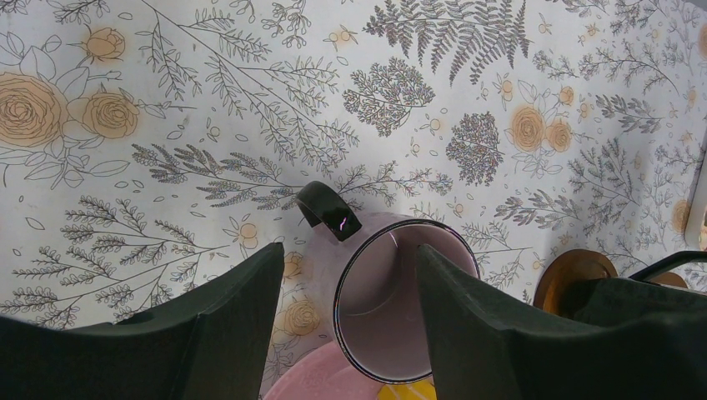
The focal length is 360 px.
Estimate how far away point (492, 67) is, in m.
0.30
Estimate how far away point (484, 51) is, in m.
0.30
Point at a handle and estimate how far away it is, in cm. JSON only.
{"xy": [325, 208], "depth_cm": 17.7}
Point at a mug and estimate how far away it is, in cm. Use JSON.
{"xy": [344, 260], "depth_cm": 17.7}
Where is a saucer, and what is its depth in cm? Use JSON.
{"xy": [323, 378], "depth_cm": 25.7}
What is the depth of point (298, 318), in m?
0.26
